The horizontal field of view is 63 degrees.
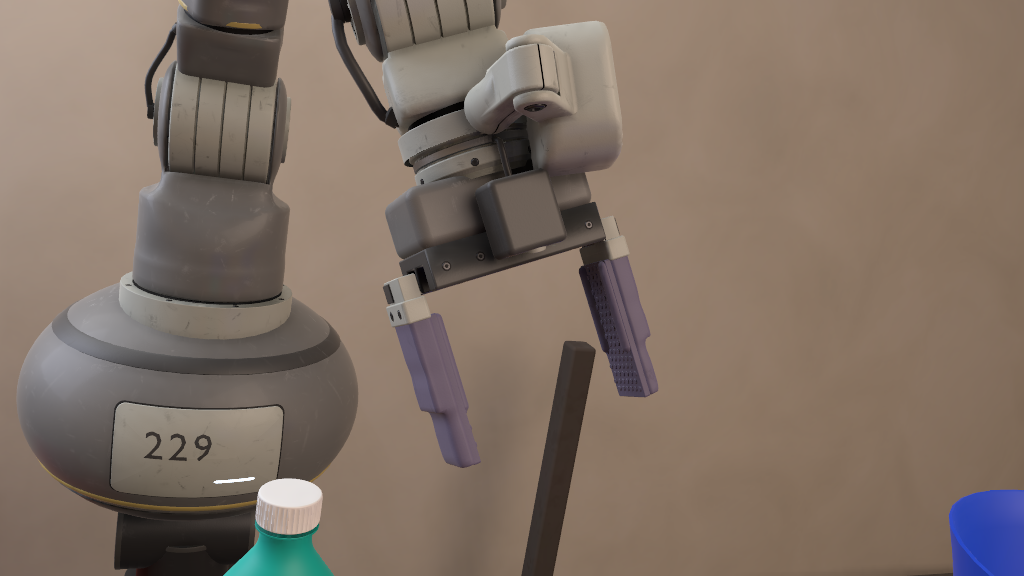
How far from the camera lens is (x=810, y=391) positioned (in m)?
2.327

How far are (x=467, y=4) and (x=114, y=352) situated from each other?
1.740 feet

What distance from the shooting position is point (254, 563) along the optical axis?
0.448m

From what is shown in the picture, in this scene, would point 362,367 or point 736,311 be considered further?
point 736,311

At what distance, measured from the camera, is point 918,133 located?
2.228 metres

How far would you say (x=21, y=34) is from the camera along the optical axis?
1490 millimetres

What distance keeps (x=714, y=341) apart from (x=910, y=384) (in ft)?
2.336

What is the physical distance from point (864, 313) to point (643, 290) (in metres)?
0.706

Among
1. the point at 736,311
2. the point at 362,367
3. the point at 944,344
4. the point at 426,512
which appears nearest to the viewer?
the point at 362,367

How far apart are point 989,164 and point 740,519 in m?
1.211

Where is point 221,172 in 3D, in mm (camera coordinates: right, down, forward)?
(-276, -110, 798)

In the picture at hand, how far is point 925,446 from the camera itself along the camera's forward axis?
2538mm

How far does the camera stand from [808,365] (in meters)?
2.301

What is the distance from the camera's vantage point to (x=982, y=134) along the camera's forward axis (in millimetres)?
2304

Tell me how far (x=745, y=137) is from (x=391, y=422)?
1091 millimetres

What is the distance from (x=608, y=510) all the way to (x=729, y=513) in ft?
1.264

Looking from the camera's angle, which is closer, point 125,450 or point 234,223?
point 125,450

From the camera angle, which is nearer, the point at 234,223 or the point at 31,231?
the point at 234,223

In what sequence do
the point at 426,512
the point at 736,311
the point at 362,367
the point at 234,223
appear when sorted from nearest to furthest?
the point at 234,223, the point at 362,367, the point at 426,512, the point at 736,311

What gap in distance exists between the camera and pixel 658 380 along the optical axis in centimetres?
214.4

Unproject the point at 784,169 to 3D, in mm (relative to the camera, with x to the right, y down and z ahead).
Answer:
(686, -298, 2112)

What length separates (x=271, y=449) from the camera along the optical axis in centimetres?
78.4

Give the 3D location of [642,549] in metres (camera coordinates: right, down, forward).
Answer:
(0.352, 0.706, 2.266)
